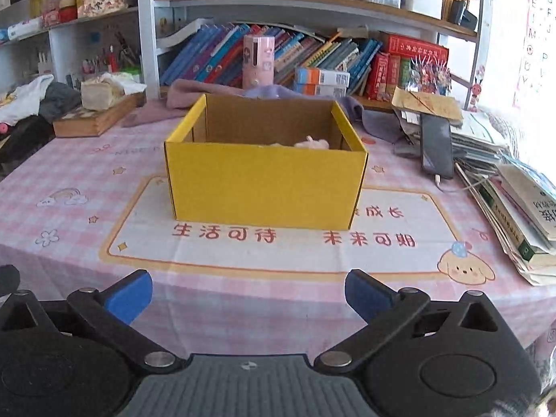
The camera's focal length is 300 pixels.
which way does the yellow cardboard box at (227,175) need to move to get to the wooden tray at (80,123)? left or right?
left
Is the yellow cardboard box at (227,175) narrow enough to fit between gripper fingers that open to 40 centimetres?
yep
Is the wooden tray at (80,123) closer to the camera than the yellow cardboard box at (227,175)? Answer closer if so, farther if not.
farther
